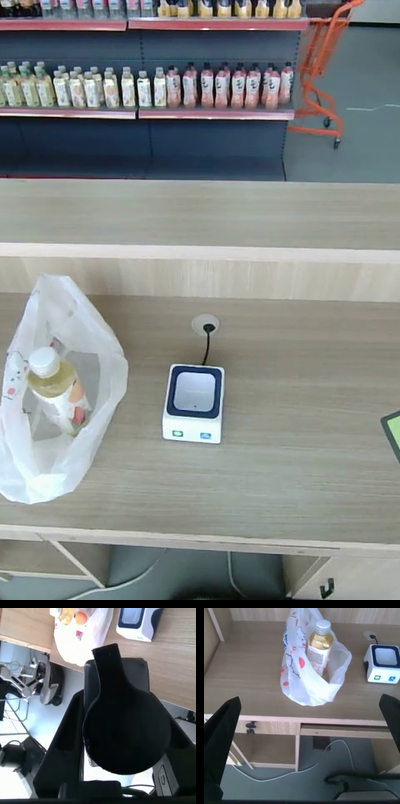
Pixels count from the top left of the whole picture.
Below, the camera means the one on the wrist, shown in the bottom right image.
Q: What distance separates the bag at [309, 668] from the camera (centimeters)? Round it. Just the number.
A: 46
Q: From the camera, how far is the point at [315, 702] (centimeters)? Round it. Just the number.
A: 50
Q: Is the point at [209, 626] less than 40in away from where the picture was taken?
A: Yes.
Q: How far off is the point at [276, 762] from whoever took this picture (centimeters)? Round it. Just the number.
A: 103
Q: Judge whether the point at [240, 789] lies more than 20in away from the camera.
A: Yes.
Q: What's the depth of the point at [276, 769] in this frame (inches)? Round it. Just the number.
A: 44
